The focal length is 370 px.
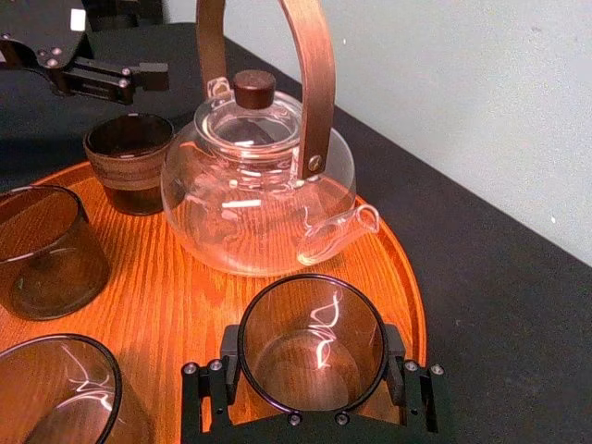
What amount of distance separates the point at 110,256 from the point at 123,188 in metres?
0.054

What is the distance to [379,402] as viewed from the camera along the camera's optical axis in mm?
192

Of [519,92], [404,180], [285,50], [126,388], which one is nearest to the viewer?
[126,388]

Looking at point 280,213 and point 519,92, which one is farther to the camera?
point 519,92

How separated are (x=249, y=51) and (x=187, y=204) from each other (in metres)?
0.481

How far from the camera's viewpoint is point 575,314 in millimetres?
256

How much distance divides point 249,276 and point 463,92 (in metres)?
0.258

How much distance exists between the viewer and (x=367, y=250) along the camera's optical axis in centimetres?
28.9

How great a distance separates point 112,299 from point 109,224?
0.259 feet

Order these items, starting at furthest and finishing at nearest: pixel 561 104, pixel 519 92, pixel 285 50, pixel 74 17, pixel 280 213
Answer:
pixel 285 50 > pixel 519 92 > pixel 561 104 > pixel 74 17 > pixel 280 213

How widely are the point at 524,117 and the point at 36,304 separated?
381 mm

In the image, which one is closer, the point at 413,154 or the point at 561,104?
the point at 561,104

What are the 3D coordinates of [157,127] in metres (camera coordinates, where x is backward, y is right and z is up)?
(-0.311, -0.121, 0.086)

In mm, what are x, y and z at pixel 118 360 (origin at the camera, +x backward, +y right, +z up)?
(-215, -107, -79)

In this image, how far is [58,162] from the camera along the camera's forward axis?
36.0 cm

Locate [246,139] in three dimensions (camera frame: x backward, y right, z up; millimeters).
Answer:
(-227, -32, 55)

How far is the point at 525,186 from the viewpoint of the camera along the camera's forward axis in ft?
1.042

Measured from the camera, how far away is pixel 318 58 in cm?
17.1

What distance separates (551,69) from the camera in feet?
0.886

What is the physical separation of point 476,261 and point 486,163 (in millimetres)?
107

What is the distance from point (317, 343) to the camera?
202mm

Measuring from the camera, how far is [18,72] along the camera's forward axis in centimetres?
50.6
